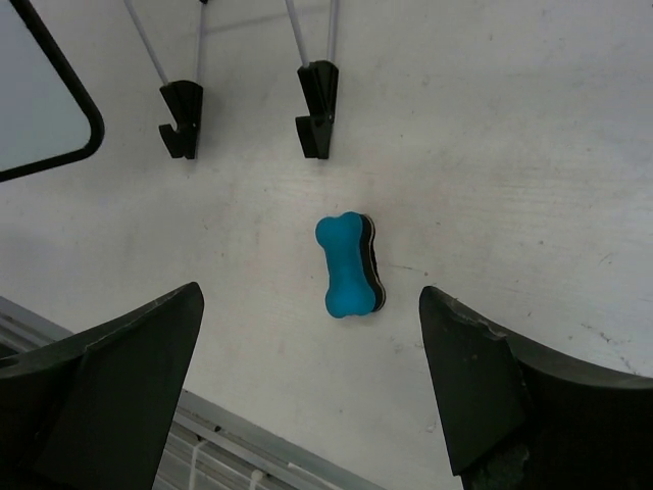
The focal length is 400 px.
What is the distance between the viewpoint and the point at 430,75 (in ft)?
0.899

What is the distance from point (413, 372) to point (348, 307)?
0.205 ft

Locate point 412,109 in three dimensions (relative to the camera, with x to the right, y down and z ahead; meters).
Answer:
(0.060, -0.099, 0.279)

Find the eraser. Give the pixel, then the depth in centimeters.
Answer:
(349,265), 27.6 centimeters

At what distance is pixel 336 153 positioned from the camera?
1.012 feet

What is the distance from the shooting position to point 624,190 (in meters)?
0.218

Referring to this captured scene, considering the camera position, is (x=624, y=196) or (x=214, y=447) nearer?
(x=624, y=196)

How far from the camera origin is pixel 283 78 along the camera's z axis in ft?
1.102

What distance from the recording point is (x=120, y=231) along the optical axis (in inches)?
17.19

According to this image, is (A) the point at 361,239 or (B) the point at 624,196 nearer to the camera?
(B) the point at 624,196

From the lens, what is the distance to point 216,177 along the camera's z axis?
369mm

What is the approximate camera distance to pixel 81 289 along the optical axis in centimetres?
47.2

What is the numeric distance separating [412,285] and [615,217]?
0.404 ft

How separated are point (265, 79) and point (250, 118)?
0.119 ft

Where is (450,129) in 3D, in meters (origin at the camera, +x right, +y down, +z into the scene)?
(0.083, -0.082, 0.266)

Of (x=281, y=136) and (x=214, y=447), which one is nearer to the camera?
(x=281, y=136)

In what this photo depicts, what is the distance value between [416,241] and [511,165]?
76 mm

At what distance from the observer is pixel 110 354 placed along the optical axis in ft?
0.294
